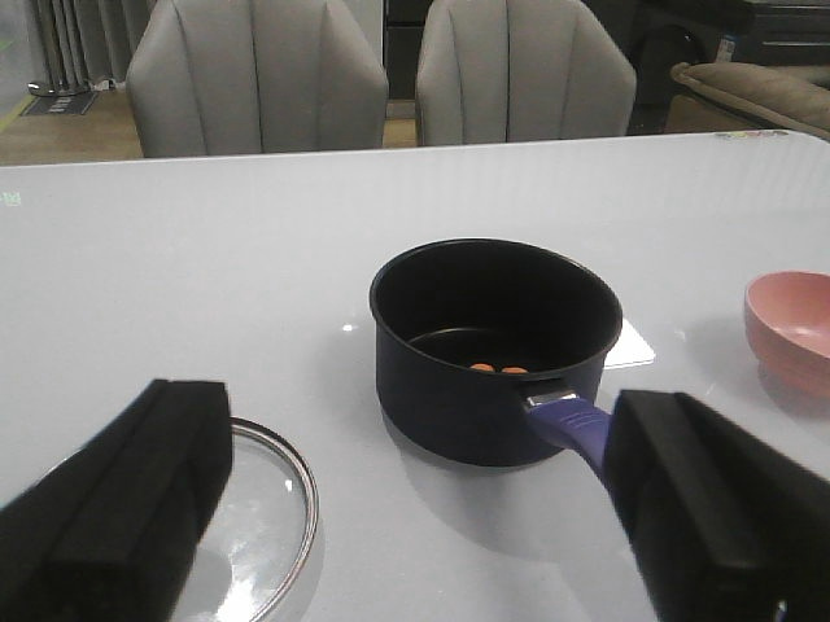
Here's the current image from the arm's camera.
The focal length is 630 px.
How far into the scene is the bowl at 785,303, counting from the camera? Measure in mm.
Approx. 533 millimeters.

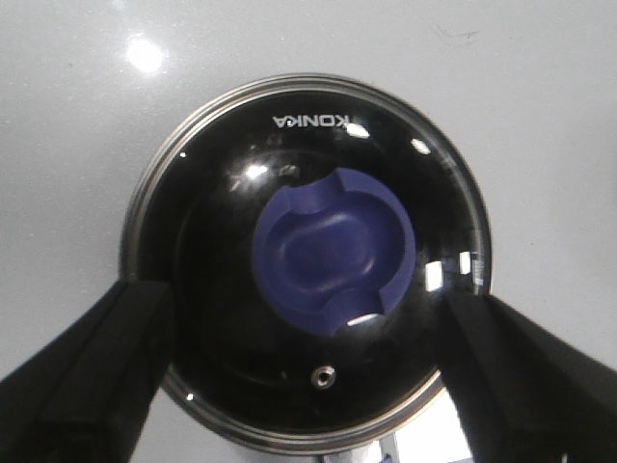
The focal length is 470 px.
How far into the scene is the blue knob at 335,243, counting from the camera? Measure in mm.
Approx. 177 millimeters.

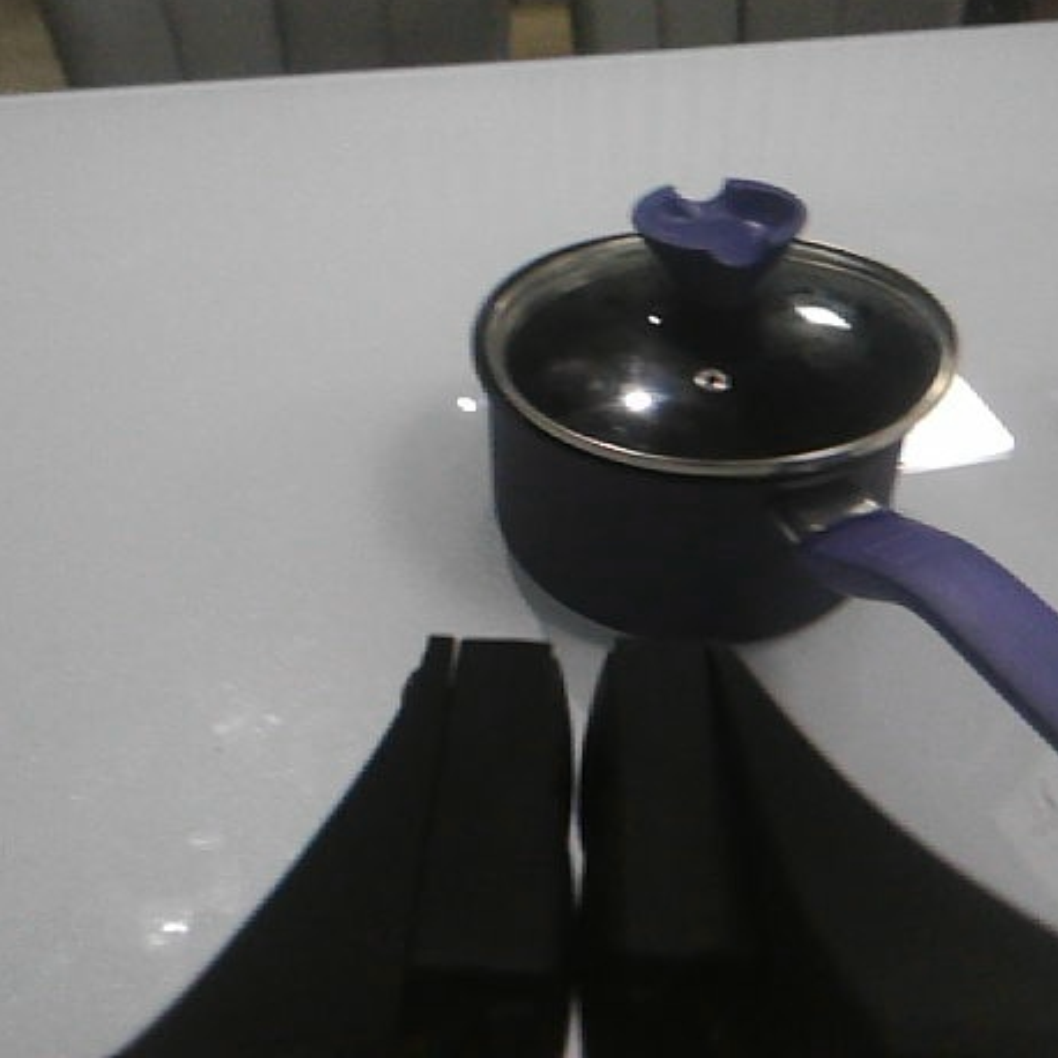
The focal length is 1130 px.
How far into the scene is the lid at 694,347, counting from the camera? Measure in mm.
Approx. 392 millimeters.

